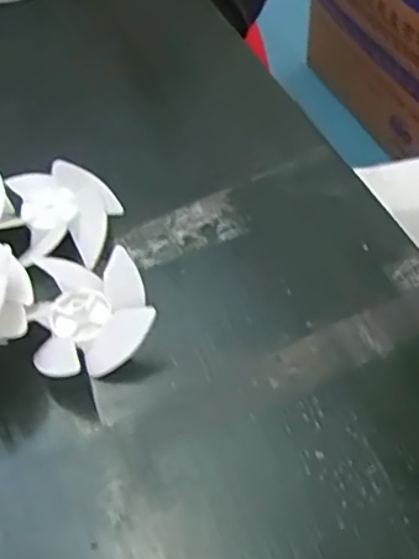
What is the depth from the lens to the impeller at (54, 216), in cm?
22.8
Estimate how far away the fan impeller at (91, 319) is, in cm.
20.5
